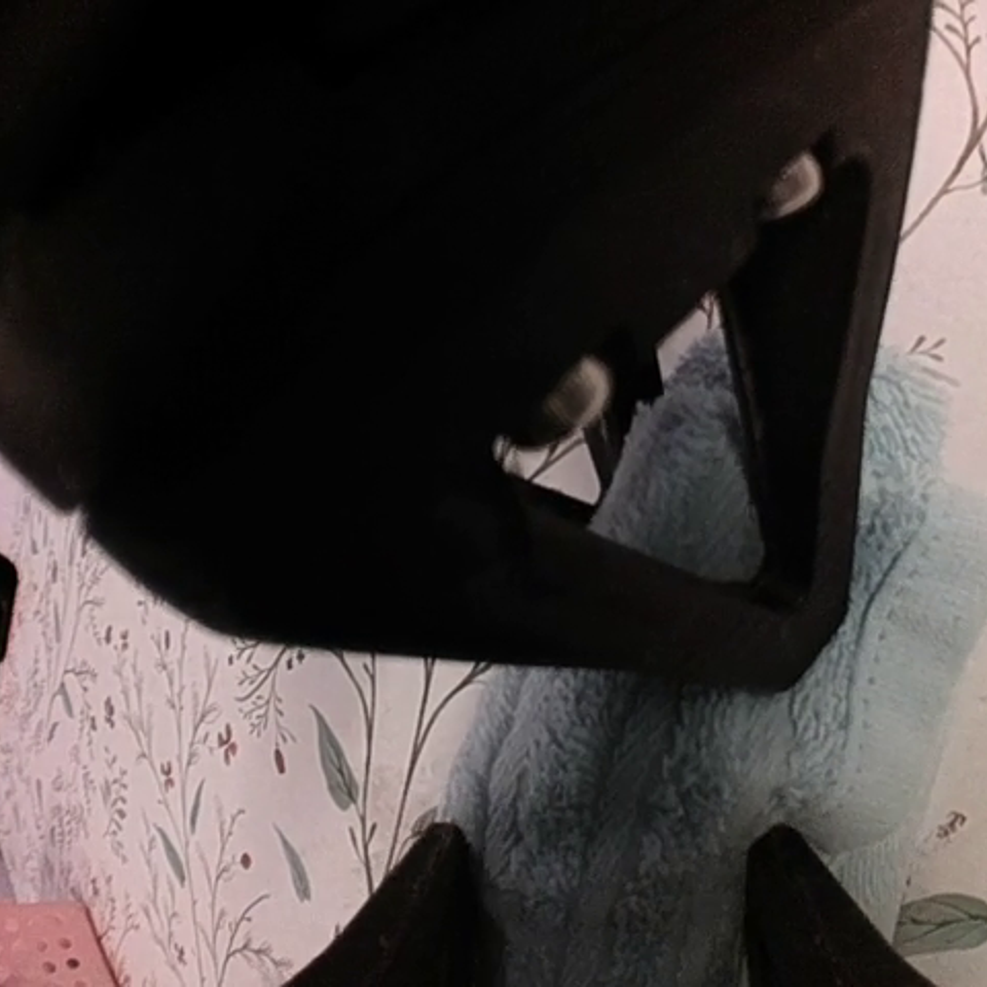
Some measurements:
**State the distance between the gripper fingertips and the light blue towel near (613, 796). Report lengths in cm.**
roughly 0.8 centimeters

